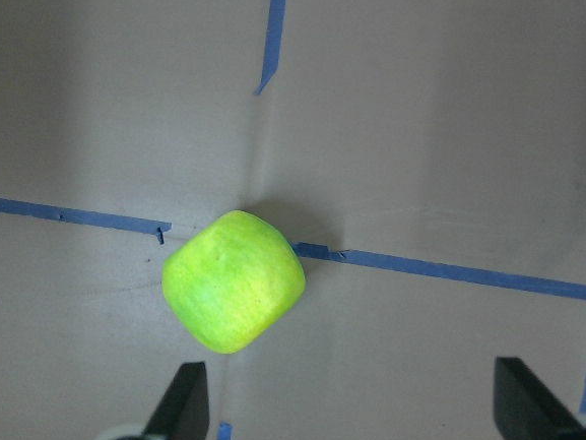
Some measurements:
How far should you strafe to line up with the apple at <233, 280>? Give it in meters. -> 0.056 meters left
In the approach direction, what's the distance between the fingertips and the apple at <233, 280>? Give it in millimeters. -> 100 millimeters
